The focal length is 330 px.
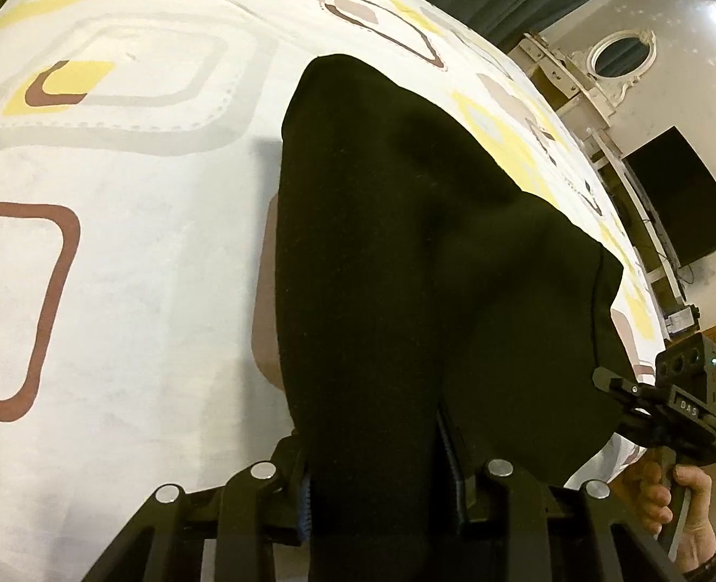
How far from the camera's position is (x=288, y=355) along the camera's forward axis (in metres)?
0.093

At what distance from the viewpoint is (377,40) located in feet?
1.233

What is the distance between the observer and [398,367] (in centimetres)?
8.5

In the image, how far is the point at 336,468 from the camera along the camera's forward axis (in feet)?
0.240

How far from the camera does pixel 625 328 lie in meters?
0.406

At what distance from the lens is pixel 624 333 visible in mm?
391

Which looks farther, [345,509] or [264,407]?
[264,407]

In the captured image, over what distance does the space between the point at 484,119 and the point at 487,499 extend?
1.648ft

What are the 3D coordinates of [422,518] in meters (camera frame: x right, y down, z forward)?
(0.016, 0.057, 0.068)

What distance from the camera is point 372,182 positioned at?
10.7 cm

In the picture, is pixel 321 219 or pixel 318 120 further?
pixel 318 120

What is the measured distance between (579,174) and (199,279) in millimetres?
859

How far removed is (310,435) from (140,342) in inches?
3.12

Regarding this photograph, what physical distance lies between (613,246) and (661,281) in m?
1.256

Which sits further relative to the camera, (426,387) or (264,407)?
(264,407)

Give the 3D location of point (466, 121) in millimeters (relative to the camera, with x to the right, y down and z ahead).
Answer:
(137, -226, 375)

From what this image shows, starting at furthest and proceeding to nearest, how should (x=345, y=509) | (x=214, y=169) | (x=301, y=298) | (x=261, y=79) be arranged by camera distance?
(x=261, y=79)
(x=214, y=169)
(x=301, y=298)
(x=345, y=509)

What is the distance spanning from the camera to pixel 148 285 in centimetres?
11.7

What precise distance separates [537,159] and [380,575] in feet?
1.966

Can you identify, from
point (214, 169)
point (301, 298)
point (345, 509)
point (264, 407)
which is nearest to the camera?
point (345, 509)

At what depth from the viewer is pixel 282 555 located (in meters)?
0.095

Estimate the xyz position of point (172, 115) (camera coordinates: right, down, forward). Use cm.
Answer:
(-11.6, -11.1, 15.9)

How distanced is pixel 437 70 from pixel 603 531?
57.4cm
